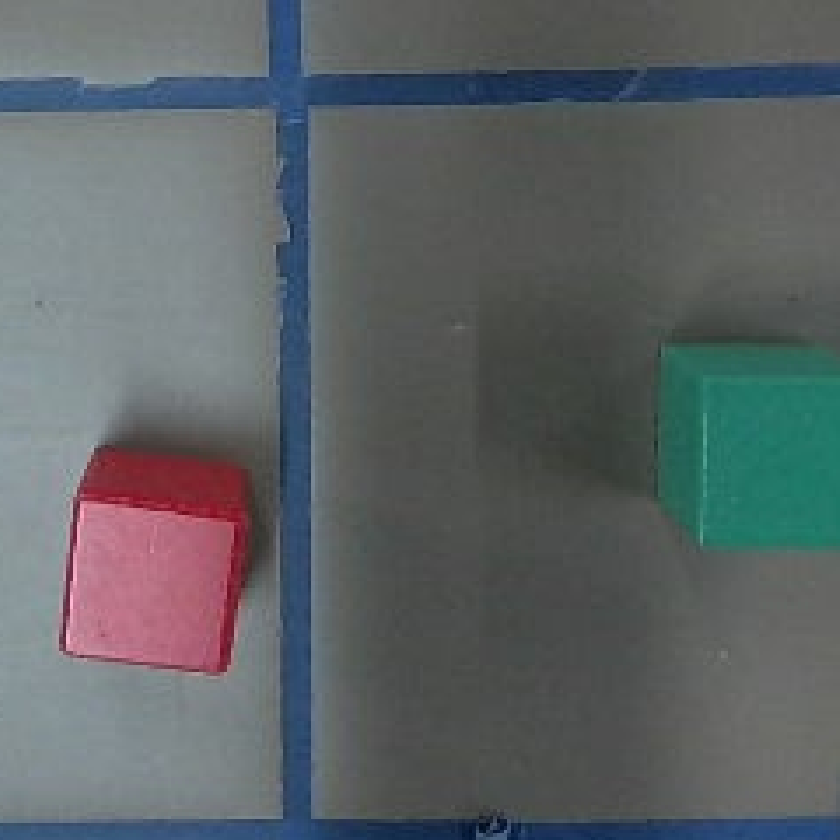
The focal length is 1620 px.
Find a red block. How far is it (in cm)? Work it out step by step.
Pixel: (155, 551)
Edges: (144, 664), (170, 456)
Span in the image = √((170 - 144)² + (664 - 456)²) = 210 px
Physical span ≈ 6.2 cm
Distance from the camera = focal length × physical span / span in the image = 1620 × 6.2 / 210 = 47.8 cm
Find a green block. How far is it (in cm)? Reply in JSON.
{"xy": [764, 425], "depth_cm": 44.9}
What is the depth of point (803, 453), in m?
0.45
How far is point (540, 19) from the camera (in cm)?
48.7
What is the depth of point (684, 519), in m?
0.47
